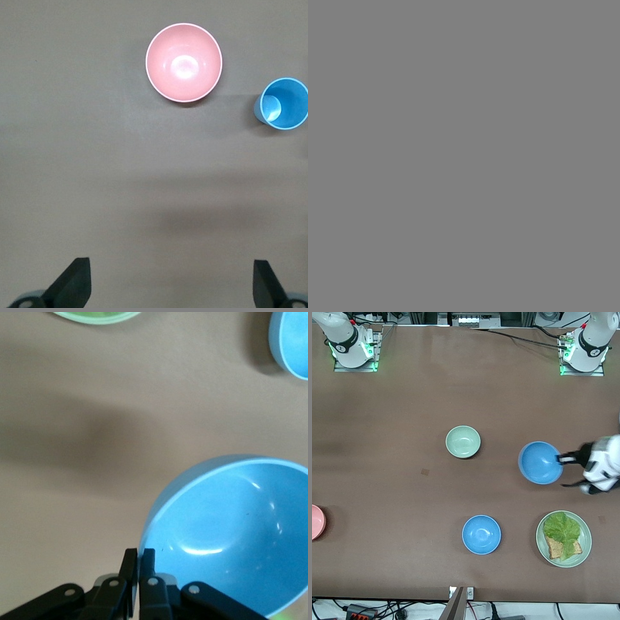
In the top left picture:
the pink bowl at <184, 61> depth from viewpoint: 52.3 cm
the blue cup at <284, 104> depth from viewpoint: 52.9 cm
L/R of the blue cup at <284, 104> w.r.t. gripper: Right
